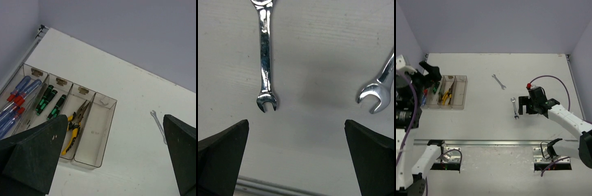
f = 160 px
(1) Question for the scene: gripper goes 3.2 inches ahead in its facing direction — is the containers at (107, 130) still beyond it? (Y/N)
Solution: Y
(2) Side of the containers at (107, 130) with respect to the end effector: left or right?
Solution: left
